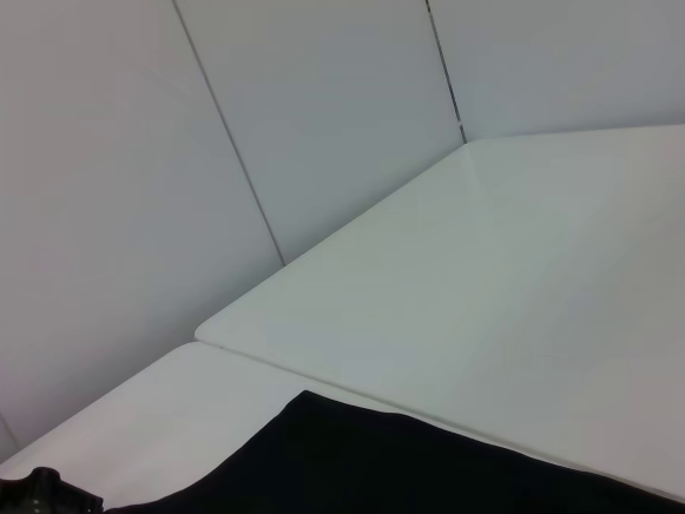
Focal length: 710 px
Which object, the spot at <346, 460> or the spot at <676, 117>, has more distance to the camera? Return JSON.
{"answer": "spot at <676, 117>"}
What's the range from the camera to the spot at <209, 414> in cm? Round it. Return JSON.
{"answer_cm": 70}
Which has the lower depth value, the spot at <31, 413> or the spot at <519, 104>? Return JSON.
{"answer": "spot at <31, 413>"}
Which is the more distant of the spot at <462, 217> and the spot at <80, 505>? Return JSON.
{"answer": "spot at <462, 217>"}
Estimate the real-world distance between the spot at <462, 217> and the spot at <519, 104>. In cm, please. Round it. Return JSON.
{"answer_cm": 28}
